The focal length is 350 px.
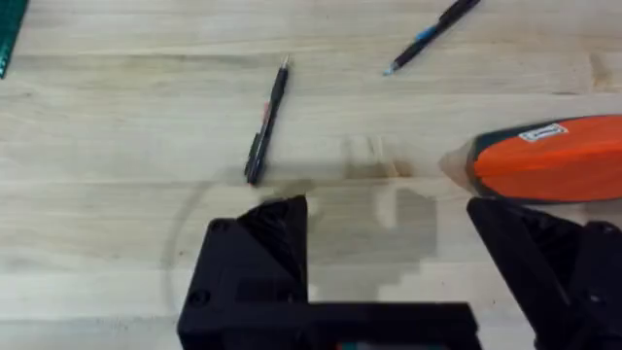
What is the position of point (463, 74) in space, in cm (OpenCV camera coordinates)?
(17.2, -11.6, 39.3)

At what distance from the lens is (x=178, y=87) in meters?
0.38

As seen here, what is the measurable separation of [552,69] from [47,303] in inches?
23.63

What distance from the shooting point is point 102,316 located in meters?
0.37

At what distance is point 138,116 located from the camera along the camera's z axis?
38.0 cm

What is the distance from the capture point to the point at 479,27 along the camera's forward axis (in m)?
0.40

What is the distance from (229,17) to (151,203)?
8.64 inches

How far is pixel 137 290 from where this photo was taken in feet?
1.21

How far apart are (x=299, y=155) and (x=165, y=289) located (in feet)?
0.65

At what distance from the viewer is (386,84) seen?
1.279ft

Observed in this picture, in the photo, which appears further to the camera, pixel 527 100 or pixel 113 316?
pixel 527 100

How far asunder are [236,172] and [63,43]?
233mm

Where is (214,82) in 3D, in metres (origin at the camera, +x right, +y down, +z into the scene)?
(-0.102, -0.105, 0.384)

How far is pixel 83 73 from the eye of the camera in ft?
1.25

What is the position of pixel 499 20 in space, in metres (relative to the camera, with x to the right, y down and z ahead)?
(0.214, -0.177, 0.397)

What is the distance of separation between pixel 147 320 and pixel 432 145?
0.36 m

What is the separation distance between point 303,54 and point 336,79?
45 mm

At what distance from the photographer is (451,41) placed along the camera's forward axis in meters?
0.40

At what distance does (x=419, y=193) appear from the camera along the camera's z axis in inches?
15.13
